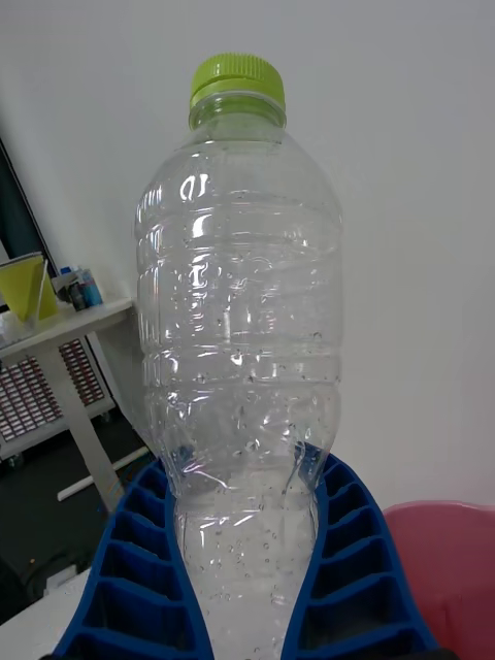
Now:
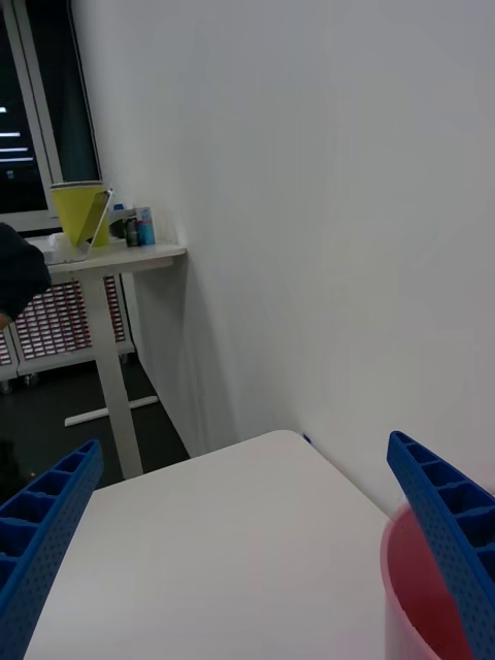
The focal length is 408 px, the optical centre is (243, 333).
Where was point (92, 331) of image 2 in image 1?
[59, 401]
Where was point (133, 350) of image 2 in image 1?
[114, 405]
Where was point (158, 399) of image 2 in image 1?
[148, 449]
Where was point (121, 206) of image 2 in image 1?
[68, 269]
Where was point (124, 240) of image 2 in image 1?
[72, 306]
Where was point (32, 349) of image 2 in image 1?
[11, 429]
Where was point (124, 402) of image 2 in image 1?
[107, 466]
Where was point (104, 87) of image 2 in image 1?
[26, 159]
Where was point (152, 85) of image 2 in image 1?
[65, 152]
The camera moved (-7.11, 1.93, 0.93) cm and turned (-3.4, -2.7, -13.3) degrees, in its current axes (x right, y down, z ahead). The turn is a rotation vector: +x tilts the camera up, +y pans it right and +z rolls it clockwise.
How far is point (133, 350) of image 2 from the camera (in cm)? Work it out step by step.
In image 1: (114, 405)
Lens distortion: small
Corrected for the turn = (114, 405) rotated by (3.4, 2.7, 13.3) degrees = (125, 351)
Shift in x = 125 - 133 = -8 px, too small to triangulate
Estimated depth: about 331.4 cm
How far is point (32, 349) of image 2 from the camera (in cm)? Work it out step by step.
In image 1: (11, 429)
Lens distortion: small
Corrected for the turn = (11, 429) rotated by (3.4, 2.7, 13.3) degrees = (25, 350)
Shift in x = 25 - 32 = -7 px, too small to triangulate
Estimated depth: about 307.2 cm
